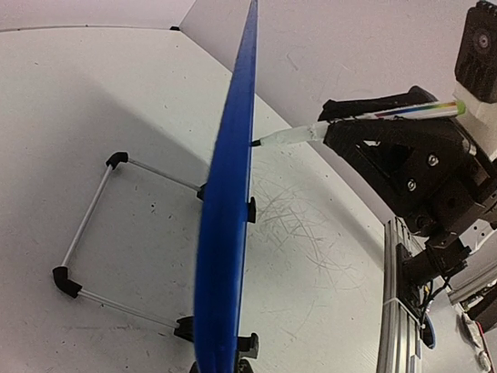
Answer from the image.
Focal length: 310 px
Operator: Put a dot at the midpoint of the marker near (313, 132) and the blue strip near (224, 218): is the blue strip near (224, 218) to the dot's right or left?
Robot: left
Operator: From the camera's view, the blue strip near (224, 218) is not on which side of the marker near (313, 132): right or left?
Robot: right
